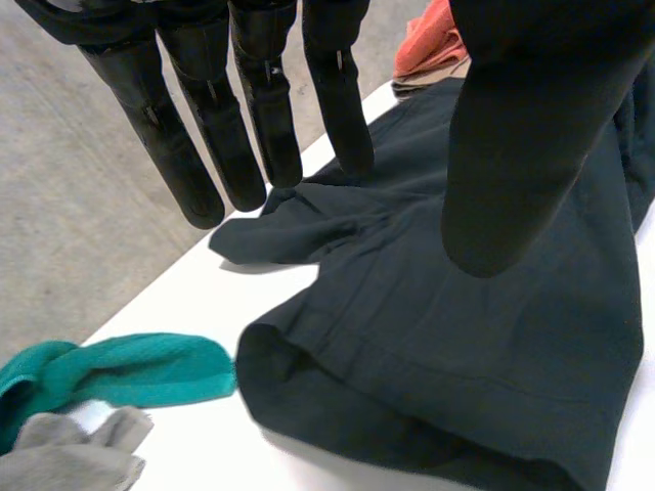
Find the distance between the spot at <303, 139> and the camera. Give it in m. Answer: Maybe 0.895 m.
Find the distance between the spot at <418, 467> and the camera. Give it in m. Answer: Maybe 0.226 m.
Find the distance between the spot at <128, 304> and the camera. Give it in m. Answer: Maybe 0.707 m.
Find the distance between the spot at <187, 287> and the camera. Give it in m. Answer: Maybe 0.604 m.
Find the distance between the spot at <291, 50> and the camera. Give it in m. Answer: Maybe 0.857 m.
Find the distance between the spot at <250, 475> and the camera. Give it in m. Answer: Maybe 0.270 m.
